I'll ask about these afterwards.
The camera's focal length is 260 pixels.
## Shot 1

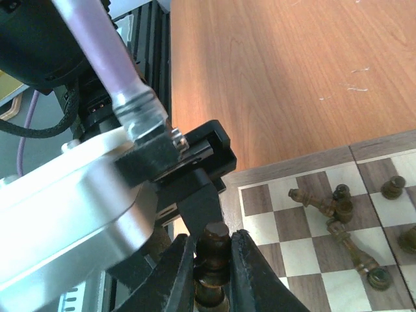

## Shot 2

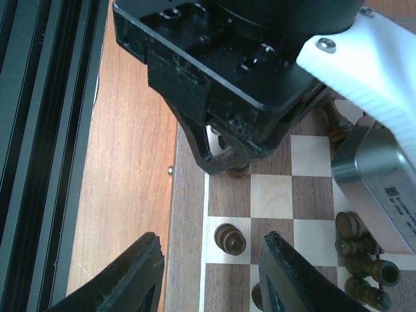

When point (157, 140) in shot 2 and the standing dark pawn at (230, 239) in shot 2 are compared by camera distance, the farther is point (157, 140) in shot 2.
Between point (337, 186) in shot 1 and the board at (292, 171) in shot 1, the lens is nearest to point (337, 186) in shot 1.
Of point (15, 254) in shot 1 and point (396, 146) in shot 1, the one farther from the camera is point (396, 146) in shot 1.
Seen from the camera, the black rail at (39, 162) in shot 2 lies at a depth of 21.0 cm.
